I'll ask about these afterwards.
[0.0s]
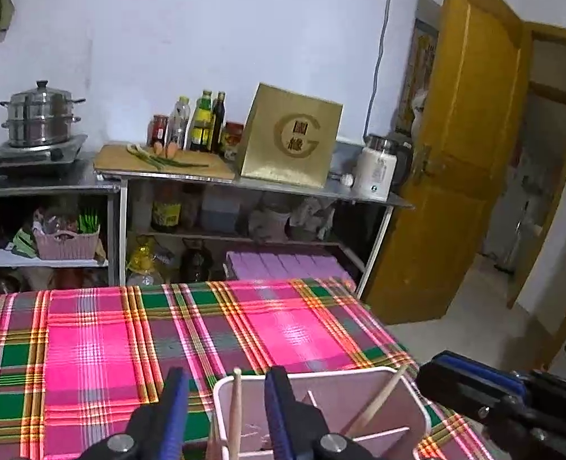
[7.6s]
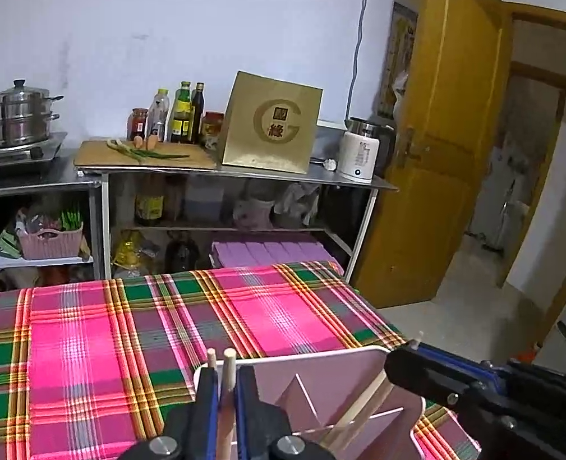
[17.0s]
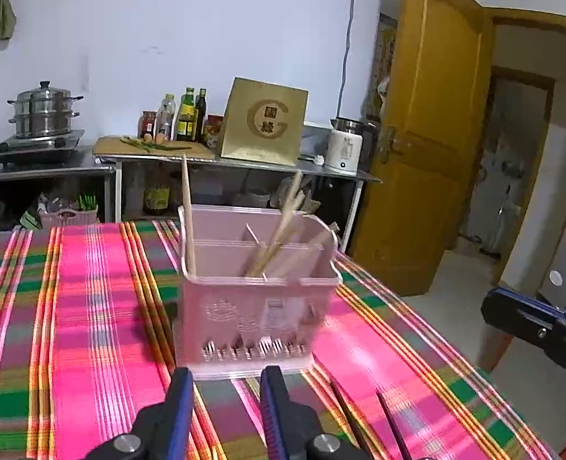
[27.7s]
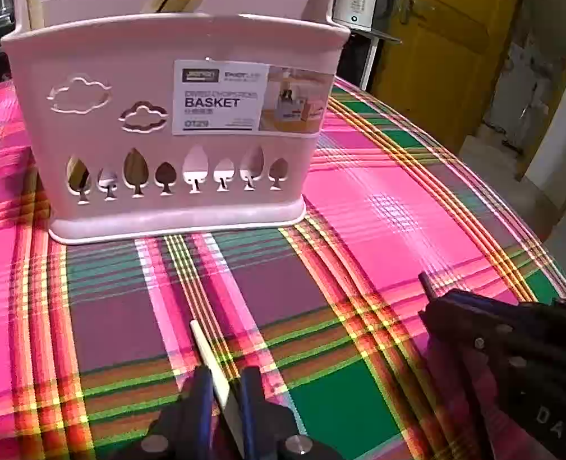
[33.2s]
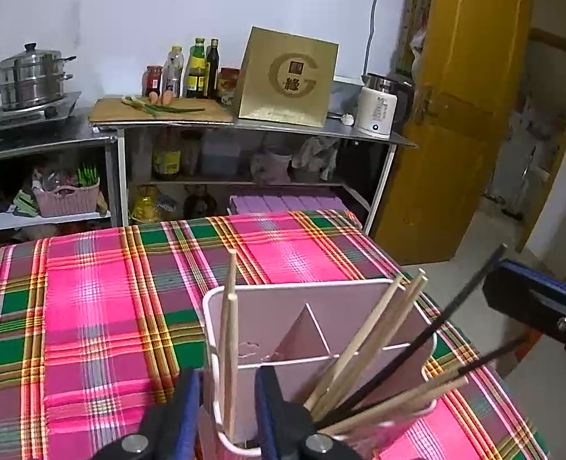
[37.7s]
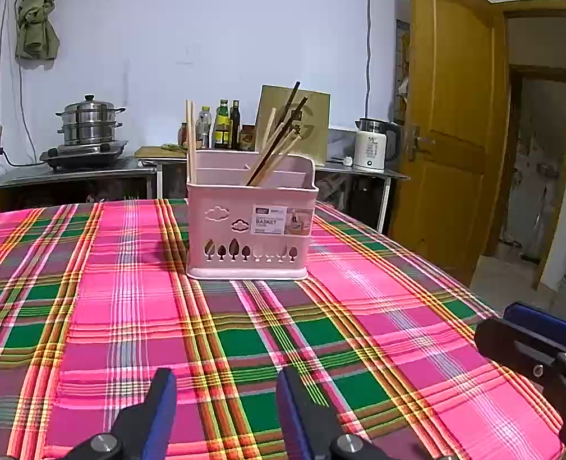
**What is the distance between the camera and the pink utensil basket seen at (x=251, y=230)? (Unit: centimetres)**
37.8 centimeters

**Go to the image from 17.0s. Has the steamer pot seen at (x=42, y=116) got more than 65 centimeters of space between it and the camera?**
Yes

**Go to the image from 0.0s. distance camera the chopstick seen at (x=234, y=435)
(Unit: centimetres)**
15.4 centimeters

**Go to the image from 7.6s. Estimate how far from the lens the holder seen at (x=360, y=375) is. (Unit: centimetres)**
24.1 centimeters

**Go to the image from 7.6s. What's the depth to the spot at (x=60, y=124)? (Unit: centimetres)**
112.4 centimeters

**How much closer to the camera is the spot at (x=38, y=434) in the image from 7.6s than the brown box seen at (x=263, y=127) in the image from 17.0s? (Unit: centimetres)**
101.9 centimeters

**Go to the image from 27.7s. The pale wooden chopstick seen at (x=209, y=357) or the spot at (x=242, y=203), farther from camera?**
The spot at (x=242, y=203)

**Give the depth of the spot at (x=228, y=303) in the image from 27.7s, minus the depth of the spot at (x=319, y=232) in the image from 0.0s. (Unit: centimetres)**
-148.0 centimeters

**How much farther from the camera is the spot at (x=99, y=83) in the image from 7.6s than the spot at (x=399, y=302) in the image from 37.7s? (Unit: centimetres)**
75.3 centimeters

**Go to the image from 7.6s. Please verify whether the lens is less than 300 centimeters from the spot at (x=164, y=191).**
Yes

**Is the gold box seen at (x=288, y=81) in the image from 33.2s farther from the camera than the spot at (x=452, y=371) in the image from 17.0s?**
Yes

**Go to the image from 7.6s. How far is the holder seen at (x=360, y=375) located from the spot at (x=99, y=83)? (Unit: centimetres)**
136.8 centimeters

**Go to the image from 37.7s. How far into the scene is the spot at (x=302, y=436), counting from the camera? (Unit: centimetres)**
7.5 centimeters

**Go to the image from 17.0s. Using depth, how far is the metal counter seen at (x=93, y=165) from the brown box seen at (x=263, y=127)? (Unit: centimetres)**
61.1 centimeters

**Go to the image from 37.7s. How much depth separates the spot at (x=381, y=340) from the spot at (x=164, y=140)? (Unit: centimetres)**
130.3 centimeters

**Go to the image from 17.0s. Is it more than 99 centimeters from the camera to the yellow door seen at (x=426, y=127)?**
Yes

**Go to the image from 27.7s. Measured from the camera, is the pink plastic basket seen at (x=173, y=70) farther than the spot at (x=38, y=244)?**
No

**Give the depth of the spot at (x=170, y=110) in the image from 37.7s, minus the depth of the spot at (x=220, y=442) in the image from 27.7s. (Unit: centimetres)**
147.5 centimeters

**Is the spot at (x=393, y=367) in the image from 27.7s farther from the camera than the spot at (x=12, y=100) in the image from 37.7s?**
No

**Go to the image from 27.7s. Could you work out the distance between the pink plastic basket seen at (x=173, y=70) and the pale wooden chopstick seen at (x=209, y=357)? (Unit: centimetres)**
11.2 centimeters

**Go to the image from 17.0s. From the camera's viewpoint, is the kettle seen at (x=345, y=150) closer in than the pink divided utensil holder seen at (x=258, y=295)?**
No

